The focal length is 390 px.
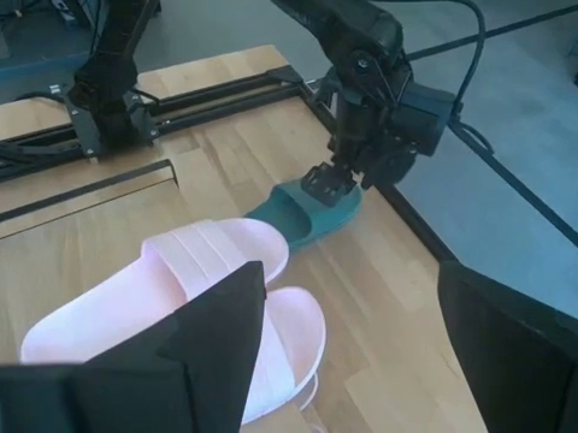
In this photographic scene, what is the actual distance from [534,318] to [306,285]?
0.532 metres

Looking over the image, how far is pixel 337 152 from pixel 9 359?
48.6 centimetres

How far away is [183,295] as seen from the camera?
386mm

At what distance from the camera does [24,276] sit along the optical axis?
0.419 metres

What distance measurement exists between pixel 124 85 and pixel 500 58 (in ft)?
9.151

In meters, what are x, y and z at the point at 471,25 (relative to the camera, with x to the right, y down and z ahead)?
(1.381, -1.446, 2.829)

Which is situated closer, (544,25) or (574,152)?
(574,152)

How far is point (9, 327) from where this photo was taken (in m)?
0.534

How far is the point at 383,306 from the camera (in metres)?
0.578

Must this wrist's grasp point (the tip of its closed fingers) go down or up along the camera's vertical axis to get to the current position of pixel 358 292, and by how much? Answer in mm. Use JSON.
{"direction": "down", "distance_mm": 98}

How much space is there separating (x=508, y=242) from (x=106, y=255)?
172.3cm

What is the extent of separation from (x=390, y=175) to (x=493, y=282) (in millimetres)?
443

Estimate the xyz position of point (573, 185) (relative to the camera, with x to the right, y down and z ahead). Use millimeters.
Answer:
(1499, -162, 1921)

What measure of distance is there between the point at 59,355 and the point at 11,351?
23.3cm

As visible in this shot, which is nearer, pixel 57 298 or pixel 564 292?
pixel 57 298

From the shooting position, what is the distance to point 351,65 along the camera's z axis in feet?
1.336

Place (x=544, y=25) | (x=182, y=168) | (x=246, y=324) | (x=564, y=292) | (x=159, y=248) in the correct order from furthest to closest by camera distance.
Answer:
(x=544, y=25)
(x=564, y=292)
(x=182, y=168)
(x=159, y=248)
(x=246, y=324)

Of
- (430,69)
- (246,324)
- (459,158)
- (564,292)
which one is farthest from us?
(430,69)

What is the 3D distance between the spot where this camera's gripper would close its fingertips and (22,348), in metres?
0.351

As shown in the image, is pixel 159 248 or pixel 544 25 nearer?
pixel 159 248

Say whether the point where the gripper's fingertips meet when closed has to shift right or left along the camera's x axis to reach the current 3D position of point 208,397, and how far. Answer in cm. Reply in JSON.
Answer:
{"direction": "left", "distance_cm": 3.3}

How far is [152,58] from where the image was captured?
7.341ft

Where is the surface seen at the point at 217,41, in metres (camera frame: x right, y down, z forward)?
(-0.421, -1.045, 2.375)

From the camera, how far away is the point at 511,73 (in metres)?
2.506

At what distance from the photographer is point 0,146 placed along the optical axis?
0.628 metres

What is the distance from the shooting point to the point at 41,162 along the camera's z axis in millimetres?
674

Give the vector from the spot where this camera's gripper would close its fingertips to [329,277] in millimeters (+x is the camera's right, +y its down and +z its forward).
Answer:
(43, 76, 495)
